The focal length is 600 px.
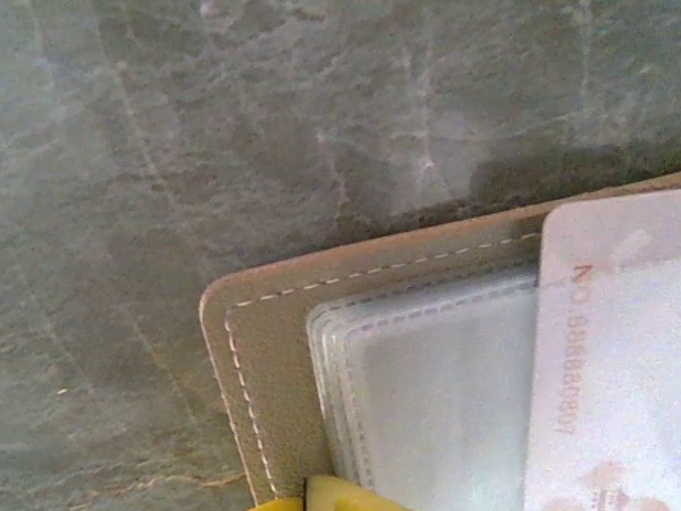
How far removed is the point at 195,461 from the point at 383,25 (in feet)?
0.227

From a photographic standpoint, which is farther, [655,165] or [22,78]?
[655,165]

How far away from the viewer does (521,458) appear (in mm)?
91

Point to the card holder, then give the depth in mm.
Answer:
[274, 351], 84 mm

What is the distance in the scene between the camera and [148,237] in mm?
78

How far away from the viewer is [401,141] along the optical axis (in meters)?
0.081

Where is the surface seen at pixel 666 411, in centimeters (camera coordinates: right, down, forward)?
(4.7, 2.2, 8.8)

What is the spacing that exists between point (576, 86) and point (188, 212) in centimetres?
5.4

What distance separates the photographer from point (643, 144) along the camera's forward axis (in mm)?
87

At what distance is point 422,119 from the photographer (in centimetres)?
8.0

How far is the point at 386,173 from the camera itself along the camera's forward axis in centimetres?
8.2

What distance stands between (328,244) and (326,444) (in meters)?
0.030

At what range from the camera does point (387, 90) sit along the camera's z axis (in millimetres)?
78

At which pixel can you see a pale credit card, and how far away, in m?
(646, 380), 0.086 m

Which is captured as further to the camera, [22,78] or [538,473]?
[538,473]

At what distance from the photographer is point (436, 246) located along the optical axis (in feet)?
0.273

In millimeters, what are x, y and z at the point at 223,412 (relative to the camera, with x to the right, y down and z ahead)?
(-18, 24, 90)

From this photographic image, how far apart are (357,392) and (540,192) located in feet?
0.125
